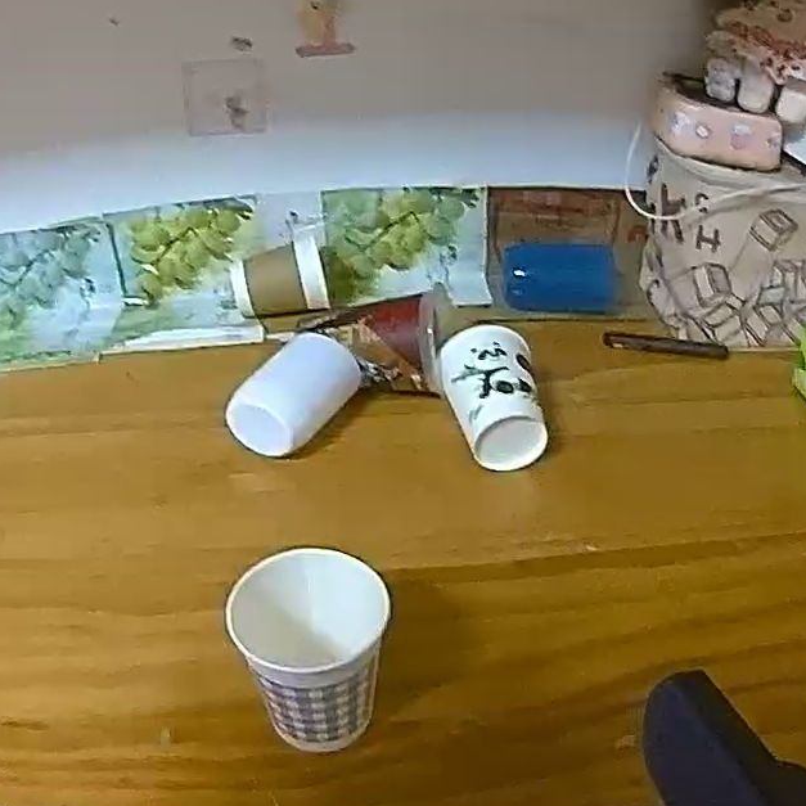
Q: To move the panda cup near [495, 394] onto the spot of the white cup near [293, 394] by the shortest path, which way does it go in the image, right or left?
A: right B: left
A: B
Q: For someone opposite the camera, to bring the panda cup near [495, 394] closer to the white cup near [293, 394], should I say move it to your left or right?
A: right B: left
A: A
